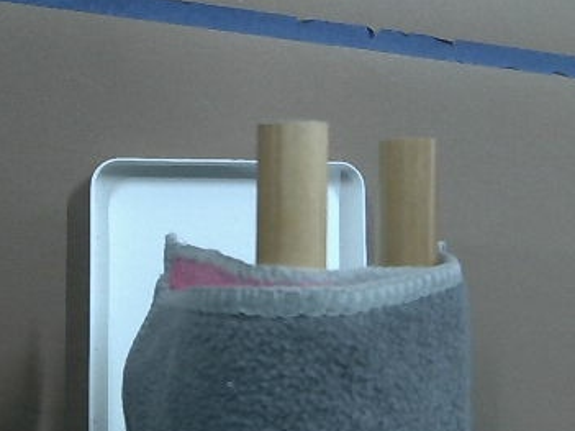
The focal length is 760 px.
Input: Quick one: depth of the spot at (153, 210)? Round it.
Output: roughly 11 inches
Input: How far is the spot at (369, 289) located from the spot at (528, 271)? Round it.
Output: roughly 8 inches
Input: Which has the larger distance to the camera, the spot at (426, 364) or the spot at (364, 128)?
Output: the spot at (364, 128)
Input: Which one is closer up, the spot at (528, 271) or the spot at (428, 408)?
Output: the spot at (428, 408)
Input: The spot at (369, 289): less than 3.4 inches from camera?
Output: no
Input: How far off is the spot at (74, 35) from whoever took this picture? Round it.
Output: roughly 11 inches
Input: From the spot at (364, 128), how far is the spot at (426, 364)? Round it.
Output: roughly 7 inches
